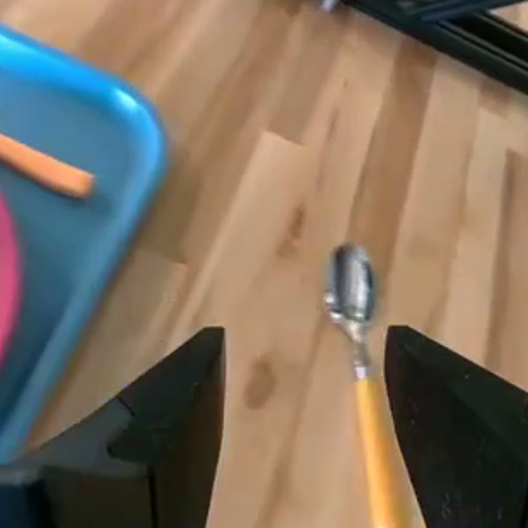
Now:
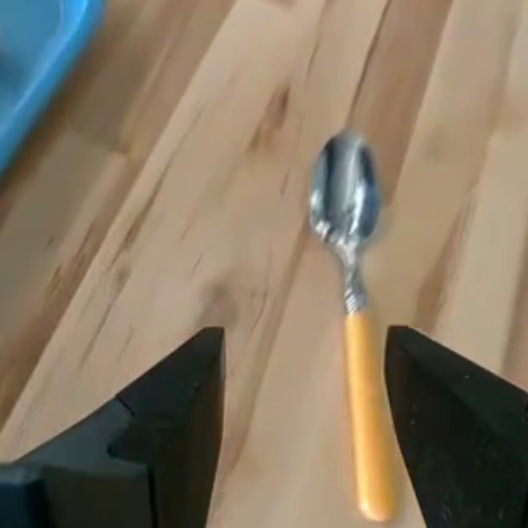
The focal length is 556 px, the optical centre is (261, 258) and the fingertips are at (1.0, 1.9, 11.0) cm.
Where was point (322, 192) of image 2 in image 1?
[333, 288]
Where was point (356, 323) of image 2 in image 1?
[364, 386]
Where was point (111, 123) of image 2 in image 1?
[175, 241]
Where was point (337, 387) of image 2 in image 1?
[353, 435]
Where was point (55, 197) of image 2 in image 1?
[138, 300]
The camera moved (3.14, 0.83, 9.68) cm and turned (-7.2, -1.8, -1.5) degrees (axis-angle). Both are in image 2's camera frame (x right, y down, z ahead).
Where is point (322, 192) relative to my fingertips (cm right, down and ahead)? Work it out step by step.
Match in image 1: (333, 288)
Lens distortion: small
With the camera's turn undone = (333, 288) rotated by (7.2, 1.8, 1.5) degrees = (351, 220)
Shift in x = 351 - 322 = 29 px
Pixels from centre = 351 - 261 = 90 px
Depth = (focal length * move right - pixels from centre * move ahead) / shift = (556 * 3.14 - 90 * 9.68) / 29 = (1745.84 - 871.2) / 29 = 874.64 / 29 = 30.2 cm
Right of the camera = (x - centre x) * depth / focal length = (322 - 261) * 30.2 / 556 = 3.3 cm
Down from the camera = (y - centre y) * depth / focal length = (192 - 258) * 30.2 / 556 = -3.6 cm
Offset = (right, down, depth) - fingertips = (3.3, -3.6, 30.2) - (1.0, 1.9, 11.0) = (2.3, -5.5, 19.2) cm
Would the fingertips close on that exact spot? no
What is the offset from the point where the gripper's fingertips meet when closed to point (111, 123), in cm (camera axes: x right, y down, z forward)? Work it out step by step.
Match in image 1: (175, 241)
Lens distortion: small
With the camera's turn undone = (175, 241) rotated by (7.2, 1.8, 1.5) degrees = (193, 169)
Shift in x = 193 - 111 = 82 px
Pixels from centre = 193 - 261 = -68 px
Depth = (focal length * move right - pixels from centre * move ahead) / shift = (556 * 3.14 - (-68) * 9.68) / 82 = (1745.84 - (-658.24)) / 82 = 2404.08 / 82 = 29.3 cm
Right of the camera = (x - centre x) * depth / focal length = (111 - 261) * 29.3 / 556 = -7.9 cm
Down from the camera = (y - centre y) * depth / focal length = (123 - 258) * 29.3 / 556 = -7.1 cm
Offset = (right, down, depth) - fingertips = (-7.9, -7.1, 29.3) - (1.0, 1.9, 11.0) = (-8.9, -9.0, 18.3) cm
Would the fingertips close on that exact spot? no
